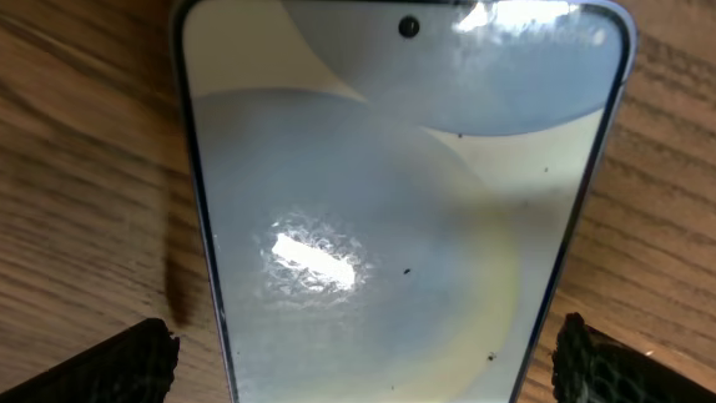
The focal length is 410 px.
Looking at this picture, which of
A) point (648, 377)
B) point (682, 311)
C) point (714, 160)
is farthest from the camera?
point (682, 311)

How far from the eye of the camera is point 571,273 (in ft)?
0.327

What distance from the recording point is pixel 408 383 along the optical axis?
4.07 inches

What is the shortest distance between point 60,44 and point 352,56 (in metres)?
0.053

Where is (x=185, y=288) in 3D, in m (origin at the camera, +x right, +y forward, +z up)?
(-0.042, 0.099, -0.021)

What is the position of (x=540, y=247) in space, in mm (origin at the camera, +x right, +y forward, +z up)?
(39, 85, -10)

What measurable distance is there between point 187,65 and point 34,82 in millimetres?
34

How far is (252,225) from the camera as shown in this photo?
0.081 metres

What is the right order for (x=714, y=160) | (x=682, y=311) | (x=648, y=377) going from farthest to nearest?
(x=682, y=311) → (x=714, y=160) → (x=648, y=377)

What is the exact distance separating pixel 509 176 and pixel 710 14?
4.7 cm

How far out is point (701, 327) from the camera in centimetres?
11.0

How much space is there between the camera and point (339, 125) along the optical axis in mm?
71

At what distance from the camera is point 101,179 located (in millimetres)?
85

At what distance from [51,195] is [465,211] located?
8.7 centimetres

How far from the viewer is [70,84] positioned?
76 mm

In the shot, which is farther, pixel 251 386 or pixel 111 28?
pixel 251 386

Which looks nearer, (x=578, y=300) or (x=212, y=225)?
(x=212, y=225)

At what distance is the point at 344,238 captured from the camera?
0.083 m

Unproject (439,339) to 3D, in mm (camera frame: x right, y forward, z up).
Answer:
(20, 97, -33)

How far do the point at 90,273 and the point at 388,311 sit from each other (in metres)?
0.071

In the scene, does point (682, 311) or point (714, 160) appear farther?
point (682, 311)

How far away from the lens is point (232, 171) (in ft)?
0.247

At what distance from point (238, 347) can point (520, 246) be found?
6.9 centimetres
